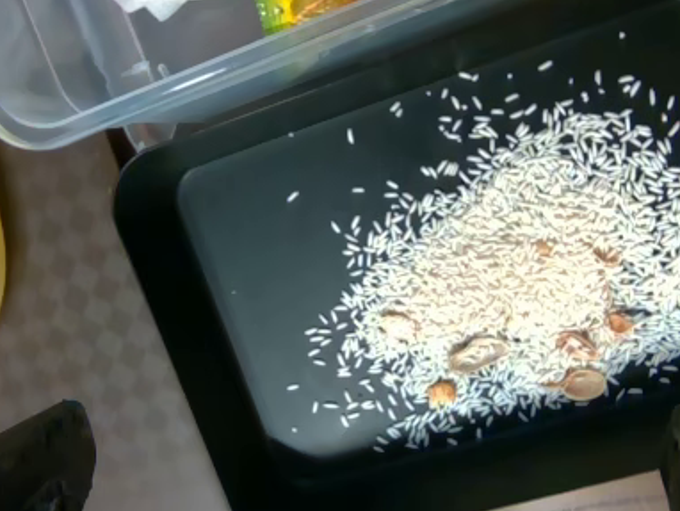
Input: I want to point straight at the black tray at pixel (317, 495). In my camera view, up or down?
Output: Down
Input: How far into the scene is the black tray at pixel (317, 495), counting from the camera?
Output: 286 millimetres
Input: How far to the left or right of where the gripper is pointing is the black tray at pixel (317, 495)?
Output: Left: 27 millimetres
